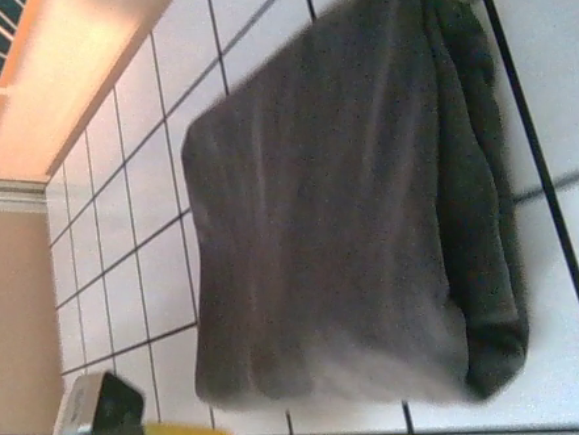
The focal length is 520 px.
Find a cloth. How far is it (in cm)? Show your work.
Location: (349, 195)
Edge pixels: (341, 6), (364, 398)
Apparent size = √((364 - 341)² + (398 - 6)²) = 393 px
True size ≈ 20.4 cm
Distance = focal length · true size / apparent size = 520 · 20.4 / 393 = 27.0 cm
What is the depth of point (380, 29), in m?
0.248
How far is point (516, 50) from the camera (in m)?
0.228
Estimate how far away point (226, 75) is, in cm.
41.3
